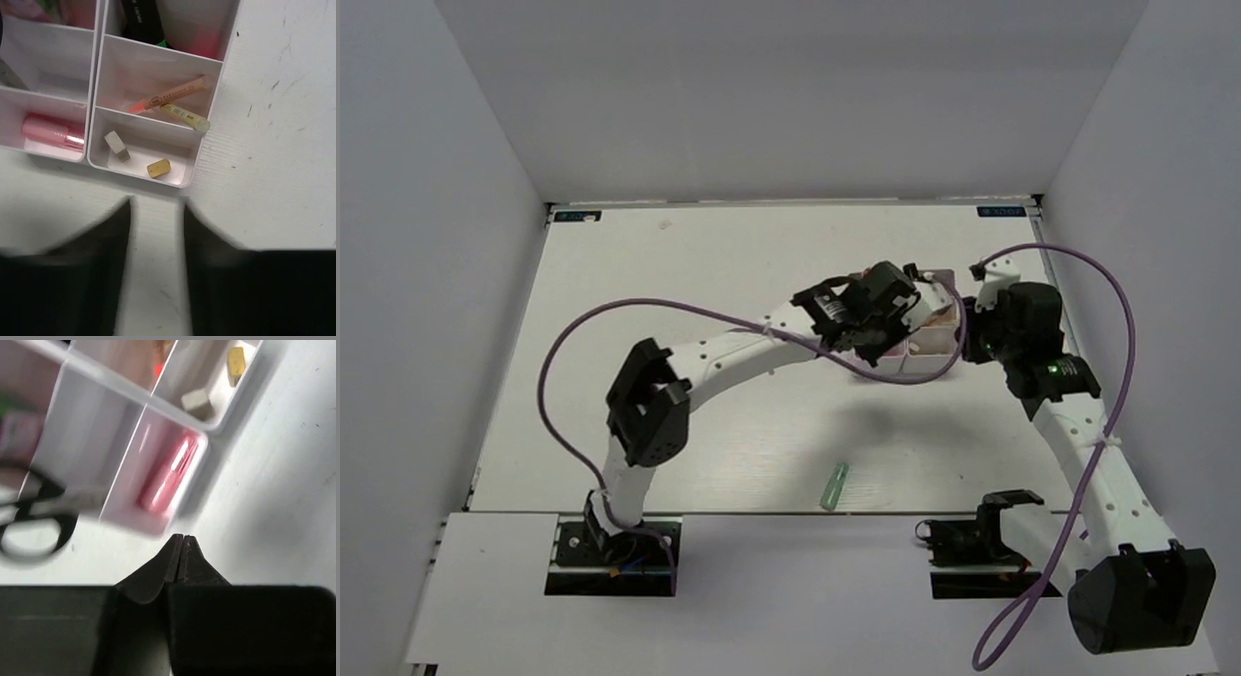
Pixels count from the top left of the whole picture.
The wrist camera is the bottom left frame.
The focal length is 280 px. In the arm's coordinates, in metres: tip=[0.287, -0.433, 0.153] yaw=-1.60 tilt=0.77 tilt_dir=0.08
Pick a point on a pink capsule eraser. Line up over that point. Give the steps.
Pink capsule eraser: pixel (167, 473)
Going straight down, the gripper lands at: (203, 510)
Offset right in the image ≈ -0.035 m
Offset up in the image ≈ 0.037 m
Image right, in the arm's axes = (cos(yaw), sin(yaw)) = (cos(-1.60), sin(-1.60)) = (-0.029, -1.000)
Image up, in the arm's axes = (-sin(yaw), cos(yaw)) = (1.000, -0.029)
Move = offset right · image right + offset up · image up = -0.035 · (-0.029, -1.000) + 0.037 · (1.000, -0.029) = (0.038, 0.034) m
Goal = tip + move = (0.287, -0.433) + (0.038, 0.034) = (0.325, -0.399) m
Distance to move = √(0.038² + 0.034²) = 0.051 m
Lined up already (within 0.02 m)? 0.051 ≥ 0.02, so no
